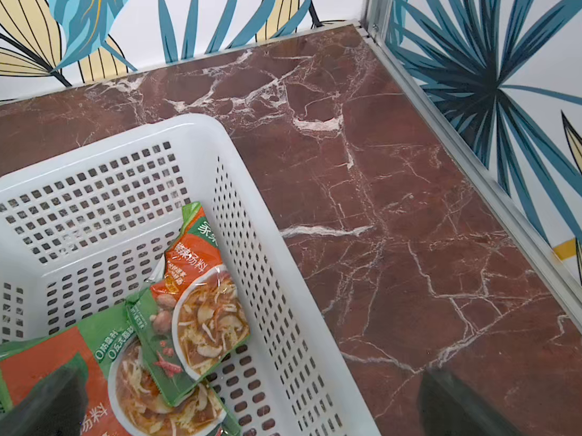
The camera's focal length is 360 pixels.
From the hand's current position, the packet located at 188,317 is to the left.
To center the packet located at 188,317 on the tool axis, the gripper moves 56 millimetres to the left and 155 millimetres down.
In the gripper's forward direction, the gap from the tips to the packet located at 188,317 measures 173 millimetres.
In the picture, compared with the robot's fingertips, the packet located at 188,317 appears higher.
